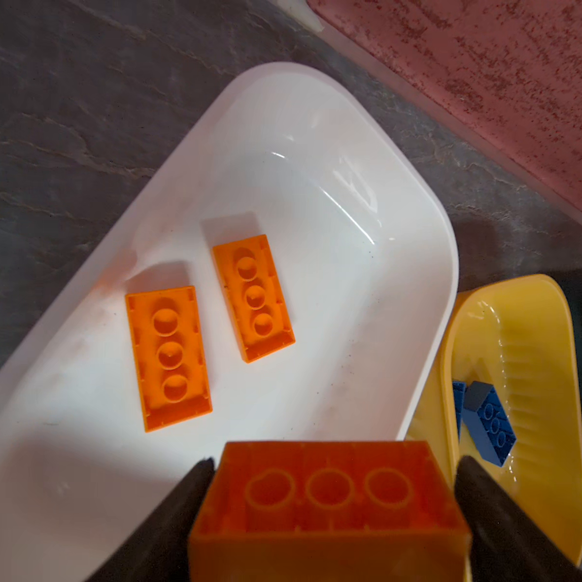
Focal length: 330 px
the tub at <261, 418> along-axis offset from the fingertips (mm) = 88
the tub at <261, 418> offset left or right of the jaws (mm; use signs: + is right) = -44
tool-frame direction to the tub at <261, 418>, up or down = down
